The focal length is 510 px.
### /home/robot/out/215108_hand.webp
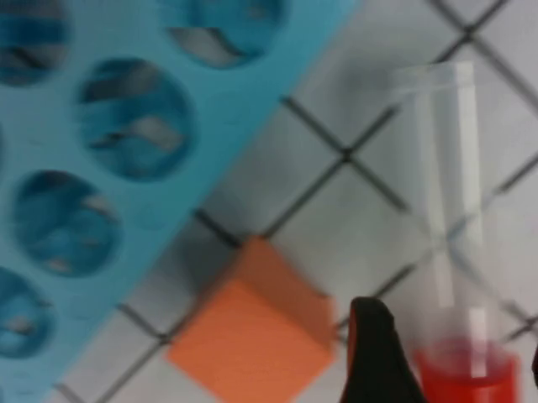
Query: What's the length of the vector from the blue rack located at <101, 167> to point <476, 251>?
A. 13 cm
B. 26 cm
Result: A
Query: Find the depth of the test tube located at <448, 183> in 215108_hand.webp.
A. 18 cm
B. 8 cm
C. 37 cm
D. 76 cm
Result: A
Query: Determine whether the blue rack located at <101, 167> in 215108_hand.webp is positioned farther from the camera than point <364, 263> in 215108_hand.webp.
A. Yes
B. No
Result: B
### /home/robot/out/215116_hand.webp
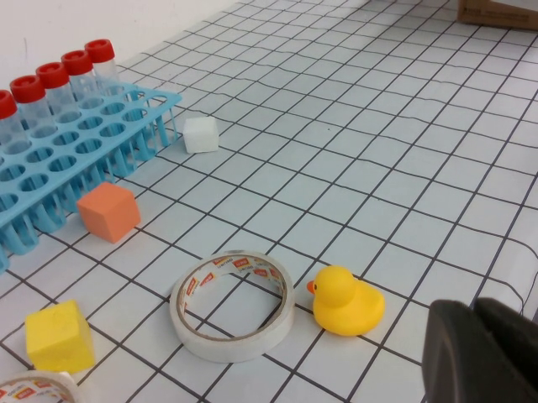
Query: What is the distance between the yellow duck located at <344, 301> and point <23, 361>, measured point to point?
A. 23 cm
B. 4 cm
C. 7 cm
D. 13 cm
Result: A
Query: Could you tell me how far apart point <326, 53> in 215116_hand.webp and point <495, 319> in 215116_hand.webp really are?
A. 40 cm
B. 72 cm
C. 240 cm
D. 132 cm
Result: B
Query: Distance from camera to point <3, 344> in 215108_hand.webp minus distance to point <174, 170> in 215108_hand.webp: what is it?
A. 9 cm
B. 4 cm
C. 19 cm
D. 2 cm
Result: D
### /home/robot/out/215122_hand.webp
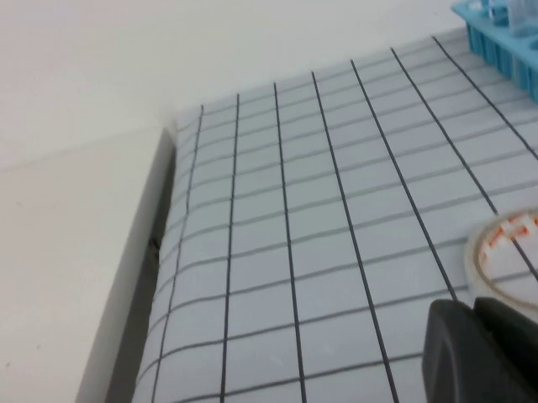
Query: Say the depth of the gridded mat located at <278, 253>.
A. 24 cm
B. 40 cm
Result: B
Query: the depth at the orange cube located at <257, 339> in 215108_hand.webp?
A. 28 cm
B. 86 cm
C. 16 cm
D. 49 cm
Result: C
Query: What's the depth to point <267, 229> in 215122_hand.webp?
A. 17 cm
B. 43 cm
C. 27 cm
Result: B
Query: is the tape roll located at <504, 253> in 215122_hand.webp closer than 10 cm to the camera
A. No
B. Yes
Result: A
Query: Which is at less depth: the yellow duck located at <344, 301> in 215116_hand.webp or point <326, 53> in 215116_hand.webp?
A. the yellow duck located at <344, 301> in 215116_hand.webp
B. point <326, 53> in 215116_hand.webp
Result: A
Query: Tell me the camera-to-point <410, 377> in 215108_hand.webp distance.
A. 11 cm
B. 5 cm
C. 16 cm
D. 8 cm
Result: D
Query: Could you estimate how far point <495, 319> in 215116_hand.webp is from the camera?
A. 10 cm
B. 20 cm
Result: A
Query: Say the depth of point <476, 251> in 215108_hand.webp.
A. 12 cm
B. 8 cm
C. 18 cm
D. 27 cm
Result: C
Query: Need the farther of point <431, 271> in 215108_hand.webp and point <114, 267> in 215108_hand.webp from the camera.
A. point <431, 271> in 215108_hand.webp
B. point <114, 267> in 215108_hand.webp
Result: A
